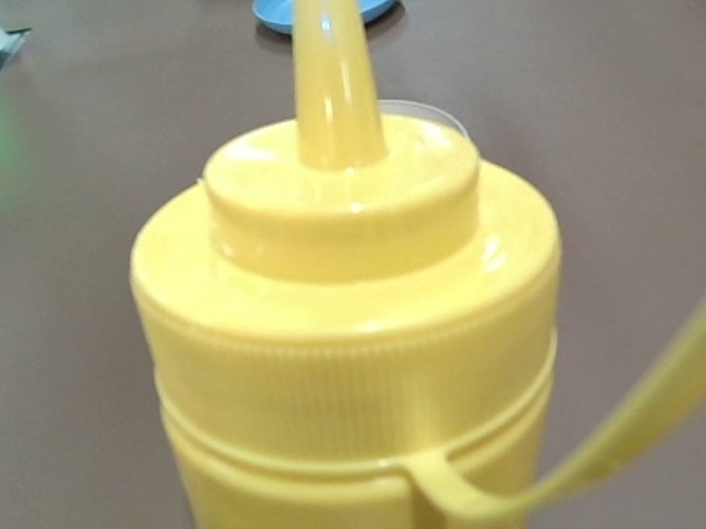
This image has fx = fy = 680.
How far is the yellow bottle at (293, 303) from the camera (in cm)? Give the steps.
Physical span ~ 5.1 cm
Edges: (137, 303), (554, 303)
Span in pixels = 554 - 137 = 417 px
Distance from the camera = focal length * physical span / span in pixels = 680 * 5.1 / 417 = 8.3 cm
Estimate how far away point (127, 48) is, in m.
0.903
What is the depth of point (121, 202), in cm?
63.2
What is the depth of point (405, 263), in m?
0.078
